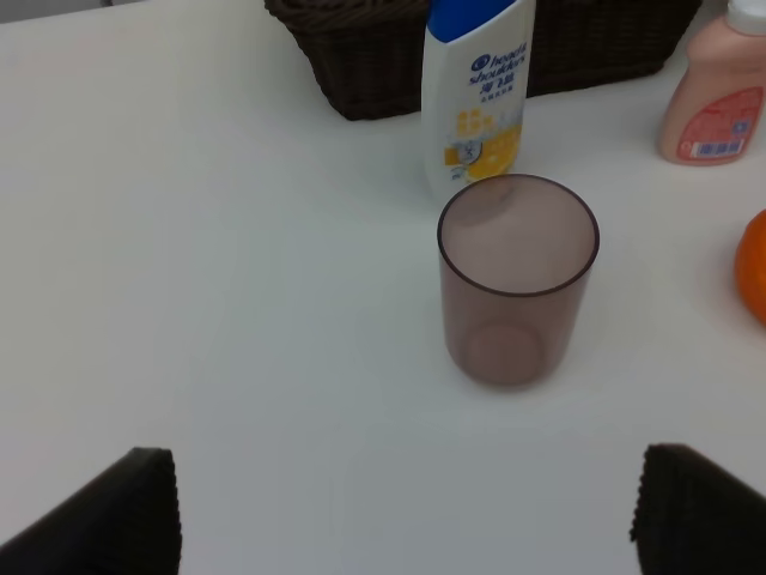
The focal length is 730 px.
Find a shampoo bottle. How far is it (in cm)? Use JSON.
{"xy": [476, 38], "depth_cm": 34.3}
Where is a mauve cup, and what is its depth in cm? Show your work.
Position in the image: (517, 234)
Edge pixels: (518, 175), (518, 385)
Size in the image = 385 - 175 = 210 px
True size ≈ 10.8 cm
Depth = focal length · true size / size in the image = 730 · 10.8 / 210 = 37.5 cm
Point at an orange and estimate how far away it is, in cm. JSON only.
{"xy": [751, 252], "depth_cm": 38.9}
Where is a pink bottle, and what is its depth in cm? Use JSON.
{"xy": [716, 107], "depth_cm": 43.8}
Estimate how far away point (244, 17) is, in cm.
59.5
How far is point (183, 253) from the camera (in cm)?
45.5
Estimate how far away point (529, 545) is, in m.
0.342
